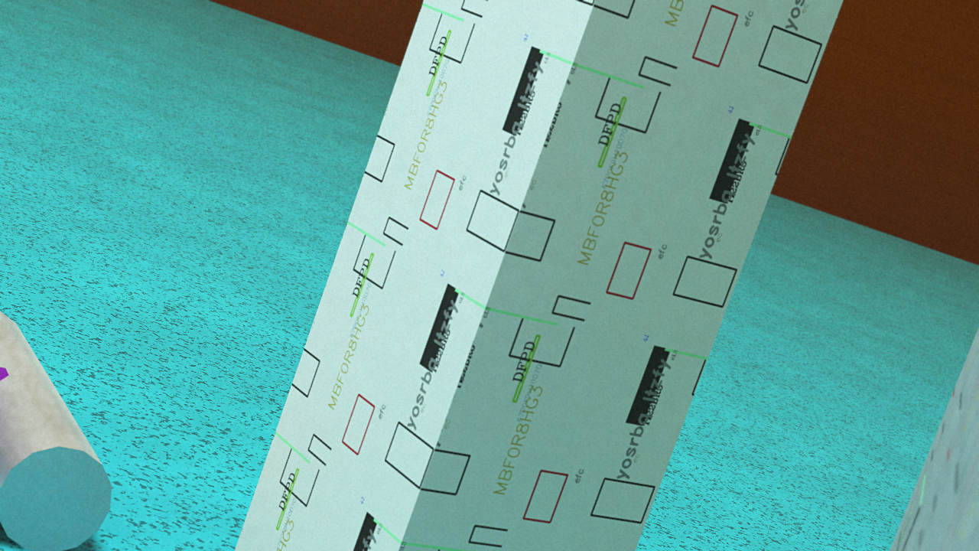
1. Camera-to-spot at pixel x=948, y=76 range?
292.8 cm
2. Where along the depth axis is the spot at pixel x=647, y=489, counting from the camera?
45.9 cm
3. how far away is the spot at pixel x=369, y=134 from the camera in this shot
166.0 cm
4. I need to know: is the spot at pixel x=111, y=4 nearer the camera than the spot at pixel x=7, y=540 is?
Nope
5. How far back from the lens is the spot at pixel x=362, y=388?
44.9 cm
